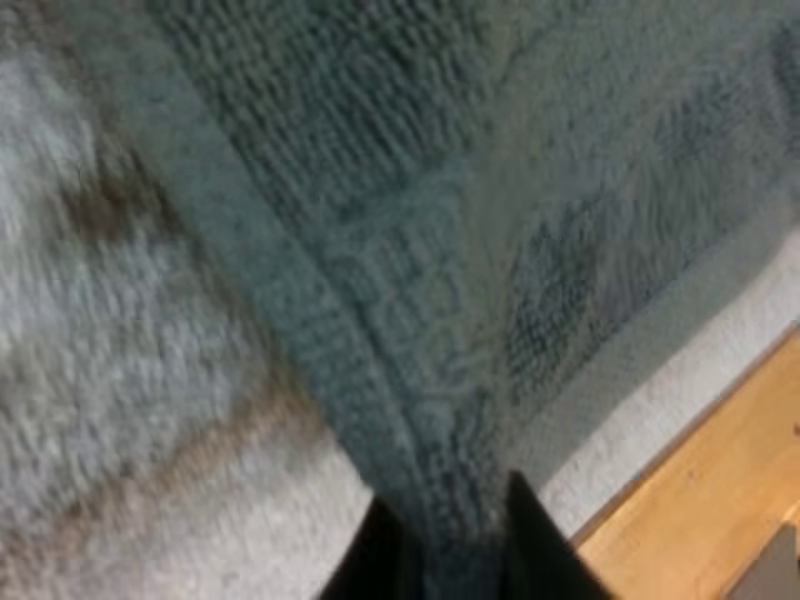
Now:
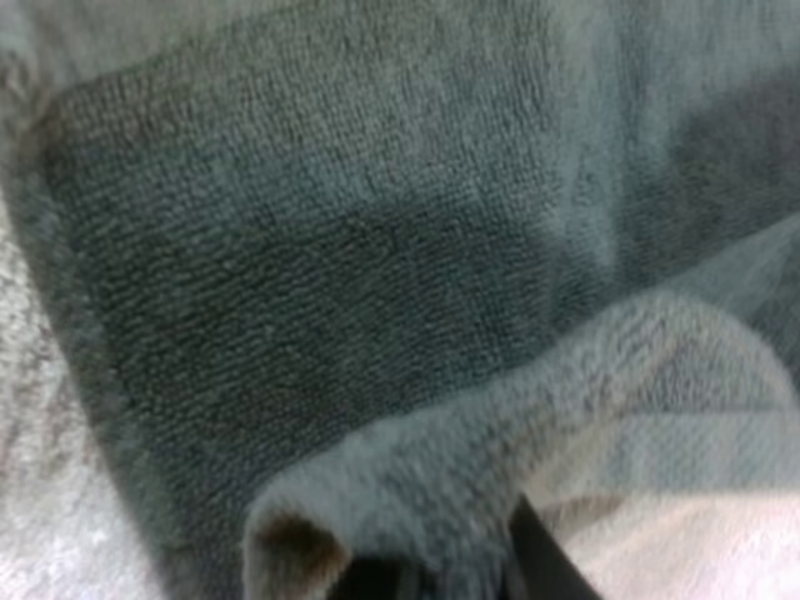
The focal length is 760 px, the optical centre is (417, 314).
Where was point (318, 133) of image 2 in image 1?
out of view
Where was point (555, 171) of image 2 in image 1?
out of view
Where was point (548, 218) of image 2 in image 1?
out of view
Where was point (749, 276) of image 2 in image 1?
out of view
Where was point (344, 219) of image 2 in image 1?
out of view
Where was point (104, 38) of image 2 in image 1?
out of view
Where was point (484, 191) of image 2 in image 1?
out of view
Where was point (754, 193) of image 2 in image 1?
out of view
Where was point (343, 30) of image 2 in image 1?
out of view
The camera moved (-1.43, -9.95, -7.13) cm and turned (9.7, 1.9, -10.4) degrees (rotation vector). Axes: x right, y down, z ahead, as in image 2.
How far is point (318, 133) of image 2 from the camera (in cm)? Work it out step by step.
Same point in image 1: out of view, so can't triangulate
Depth by eye ≈ 15.3 cm
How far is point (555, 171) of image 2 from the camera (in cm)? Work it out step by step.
Same point in image 1: out of view, so can't triangulate
Depth by eye ≈ 19.0 cm
